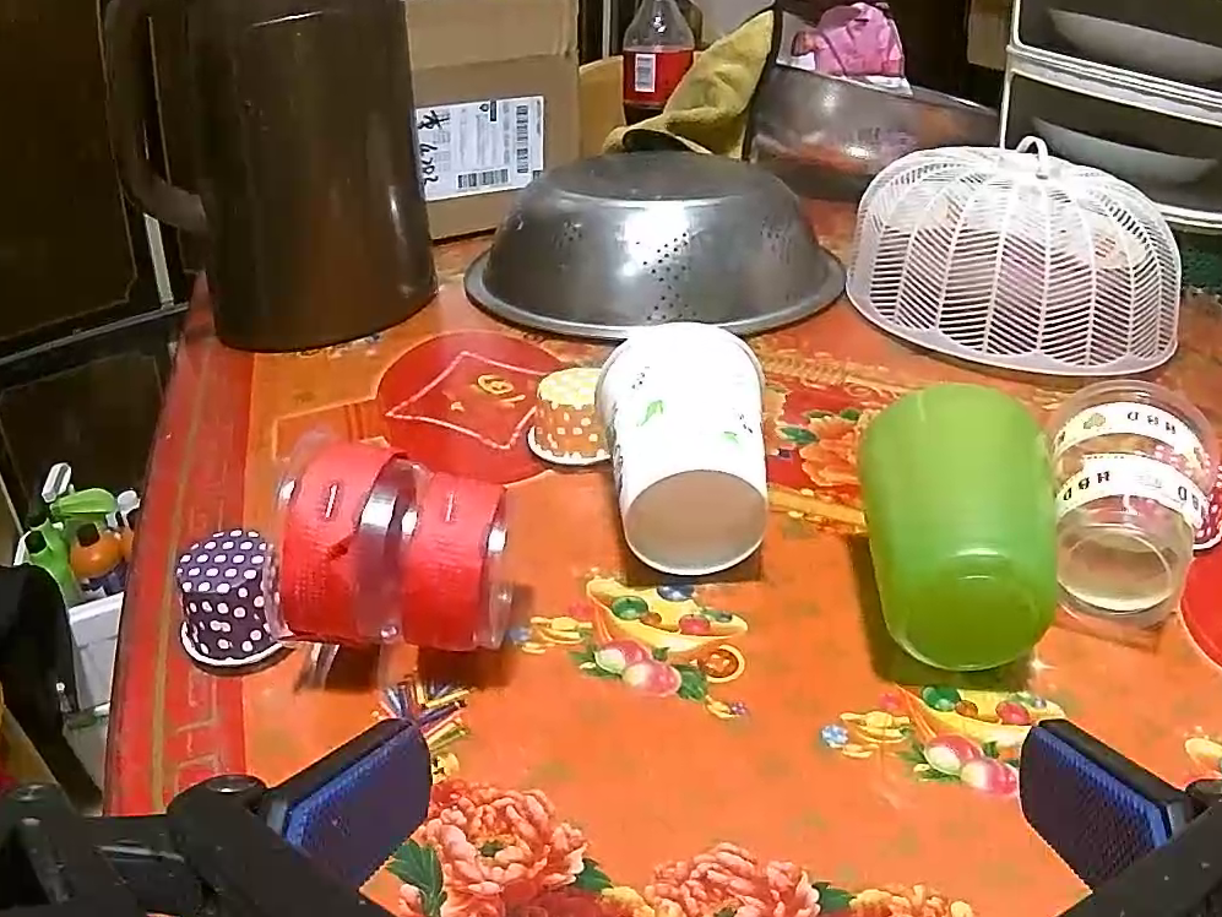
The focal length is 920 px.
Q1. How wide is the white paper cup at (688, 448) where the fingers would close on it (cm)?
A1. 5.6 cm

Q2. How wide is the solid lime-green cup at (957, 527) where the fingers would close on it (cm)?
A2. 6.3 cm

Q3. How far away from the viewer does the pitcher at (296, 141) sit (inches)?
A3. 17.6 in

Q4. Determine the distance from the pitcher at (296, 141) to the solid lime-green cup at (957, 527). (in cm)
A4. 41.8 cm

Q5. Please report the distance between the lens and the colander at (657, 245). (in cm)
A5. 51.9 cm

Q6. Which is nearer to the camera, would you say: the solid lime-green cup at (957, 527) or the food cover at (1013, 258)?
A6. the solid lime-green cup

